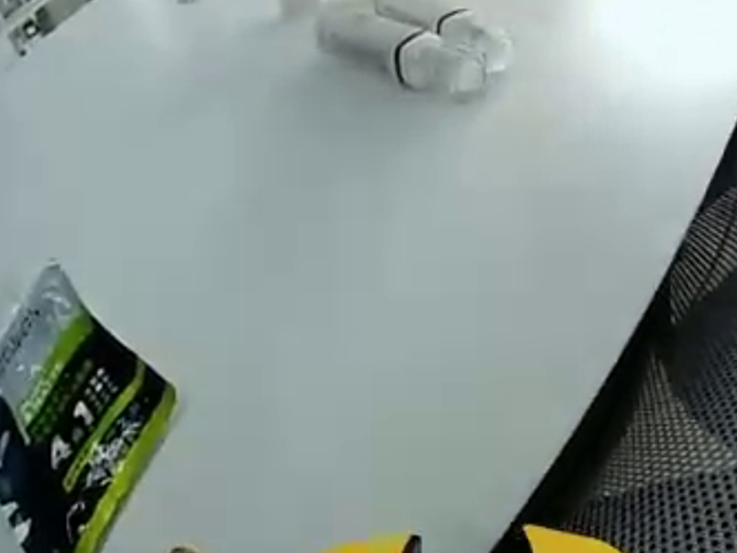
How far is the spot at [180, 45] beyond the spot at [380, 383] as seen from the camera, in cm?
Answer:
22.8 cm
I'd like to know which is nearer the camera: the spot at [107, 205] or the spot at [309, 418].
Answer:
the spot at [309, 418]
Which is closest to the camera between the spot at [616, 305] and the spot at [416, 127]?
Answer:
the spot at [616, 305]
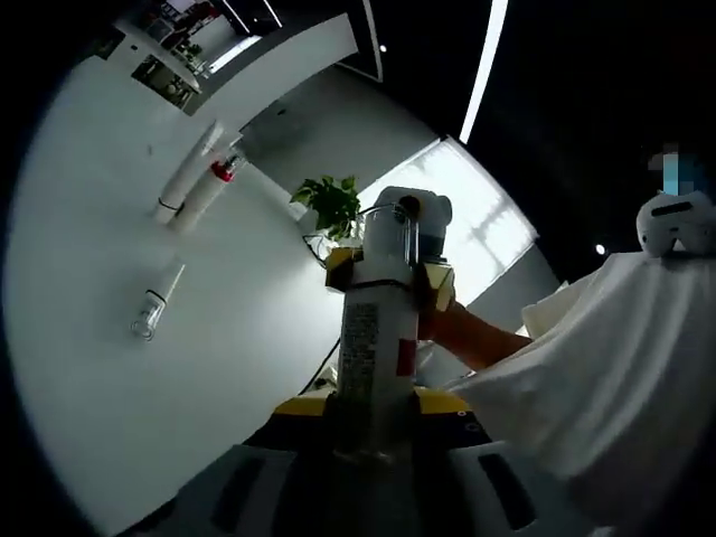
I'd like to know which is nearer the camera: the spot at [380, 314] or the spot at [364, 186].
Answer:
the spot at [380, 314]
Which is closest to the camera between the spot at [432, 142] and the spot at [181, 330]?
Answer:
the spot at [181, 330]
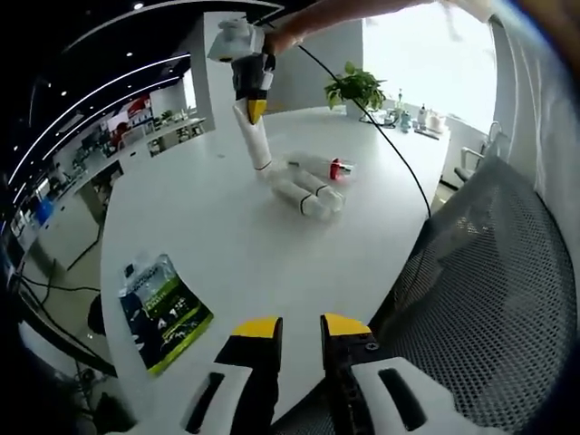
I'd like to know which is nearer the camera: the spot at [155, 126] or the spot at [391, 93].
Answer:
the spot at [391, 93]
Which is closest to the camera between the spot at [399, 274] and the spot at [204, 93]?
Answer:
the spot at [399, 274]
